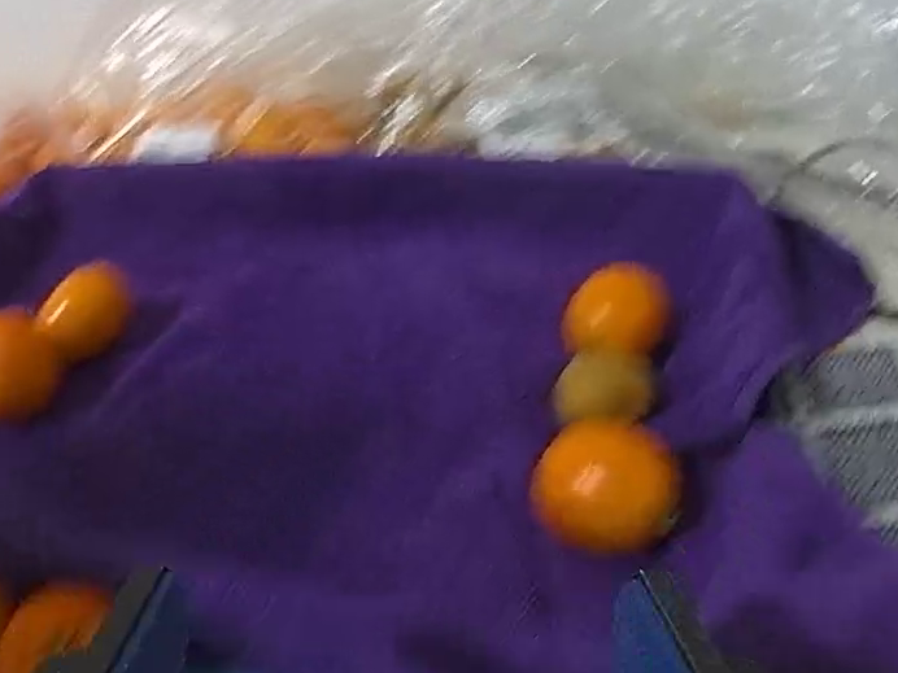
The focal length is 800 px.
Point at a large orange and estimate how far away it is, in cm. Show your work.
Pixel: (607, 486)
Opposite edges: (531, 484), (680, 490)
Apparent size = √((680 - 531)² + (490 - 484)²) = 149 px
Actual size ≈ 3.8 cm
Distance = focal length · actual size / apparent size = 800 · 3.8 / 149 = 20.4 cm
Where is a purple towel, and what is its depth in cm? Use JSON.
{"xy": [332, 402], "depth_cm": 26.1}
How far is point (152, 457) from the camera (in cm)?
25.2
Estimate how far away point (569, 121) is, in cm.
32.3
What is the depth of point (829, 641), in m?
0.13
